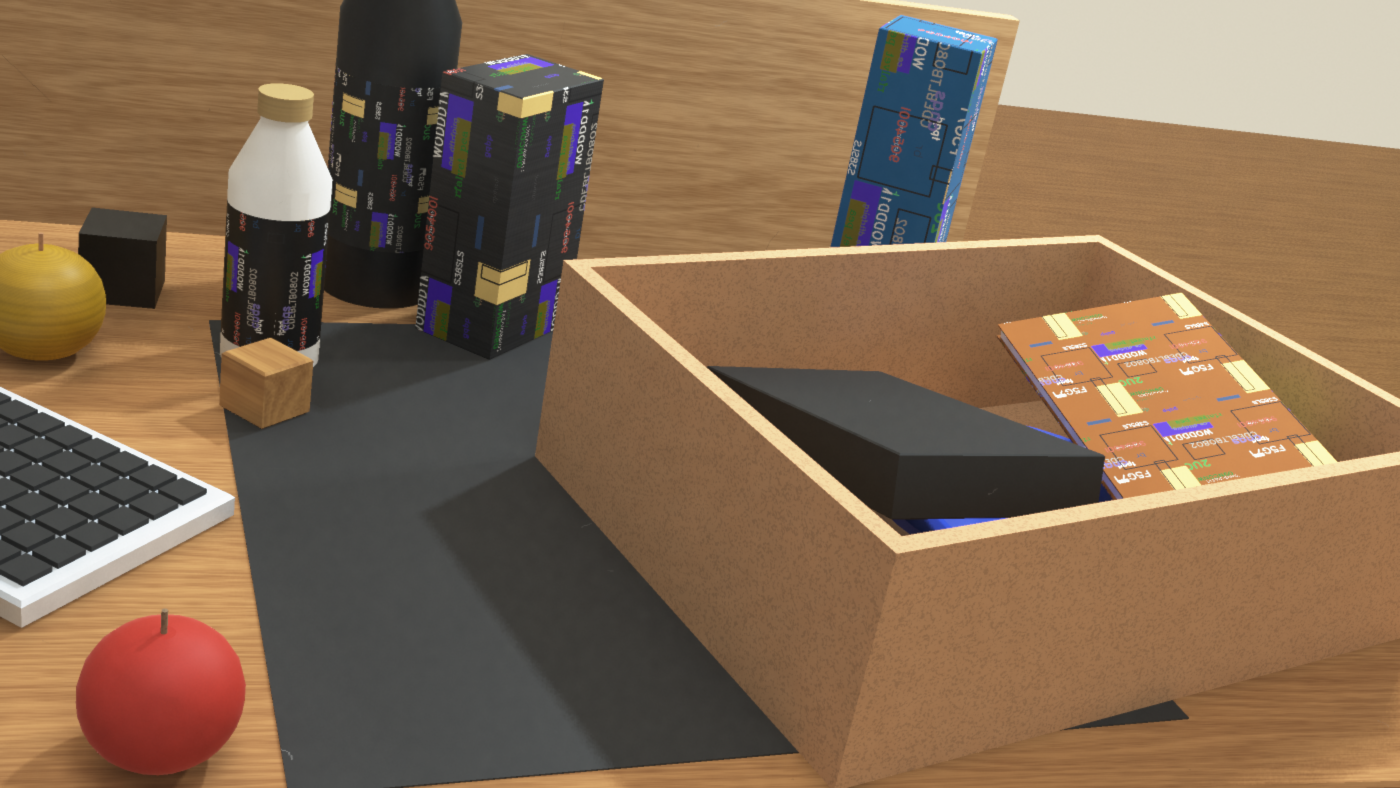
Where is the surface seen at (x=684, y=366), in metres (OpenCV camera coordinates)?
(-0.007, -0.013, 0.754)

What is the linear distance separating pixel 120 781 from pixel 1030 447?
0.413m

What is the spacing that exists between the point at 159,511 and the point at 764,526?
0.289 meters

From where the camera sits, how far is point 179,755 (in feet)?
1.959

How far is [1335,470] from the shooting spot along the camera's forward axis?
777mm

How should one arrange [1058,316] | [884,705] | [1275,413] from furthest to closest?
[1058,316] > [1275,413] > [884,705]

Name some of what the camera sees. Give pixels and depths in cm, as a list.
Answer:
- block (265, 382): 86.1 cm

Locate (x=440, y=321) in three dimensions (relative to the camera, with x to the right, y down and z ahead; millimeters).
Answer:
(-165, -46, 1013)

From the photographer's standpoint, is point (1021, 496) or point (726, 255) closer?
point (1021, 496)

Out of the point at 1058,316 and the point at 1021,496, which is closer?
the point at 1021,496

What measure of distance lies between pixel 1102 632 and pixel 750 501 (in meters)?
0.174

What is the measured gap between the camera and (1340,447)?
2.964 ft

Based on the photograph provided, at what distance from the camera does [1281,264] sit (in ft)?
15.402

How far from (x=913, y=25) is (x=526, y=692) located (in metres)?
0.622

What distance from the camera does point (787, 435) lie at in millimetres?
782

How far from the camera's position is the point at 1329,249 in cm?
492.7

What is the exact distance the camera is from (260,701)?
668mm

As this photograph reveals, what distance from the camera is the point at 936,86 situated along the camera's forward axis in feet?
3.616
